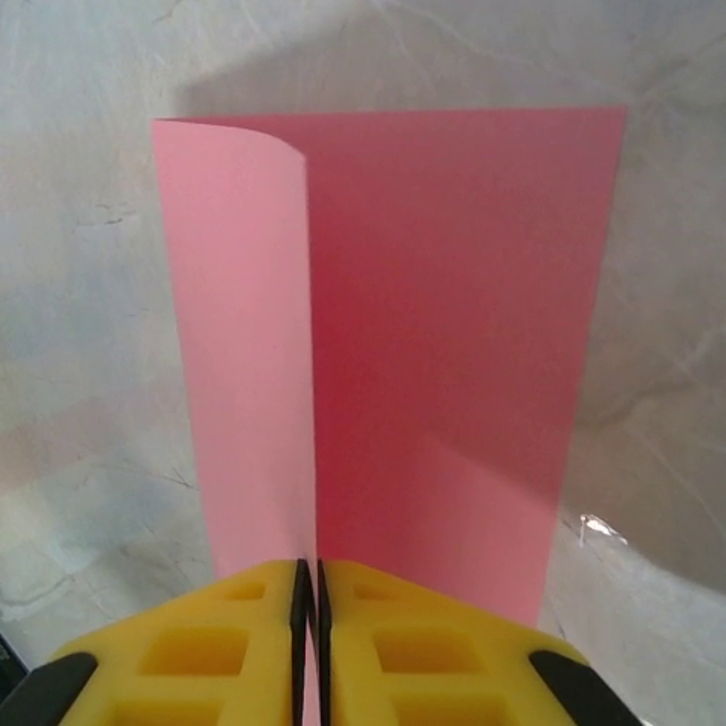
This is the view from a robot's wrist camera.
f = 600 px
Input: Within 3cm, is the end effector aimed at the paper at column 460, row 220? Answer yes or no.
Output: no
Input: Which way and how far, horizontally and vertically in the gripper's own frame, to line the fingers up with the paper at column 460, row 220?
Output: Move 0.9in right and 2.0in up.
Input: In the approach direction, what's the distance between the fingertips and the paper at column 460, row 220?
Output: 1.0in more.
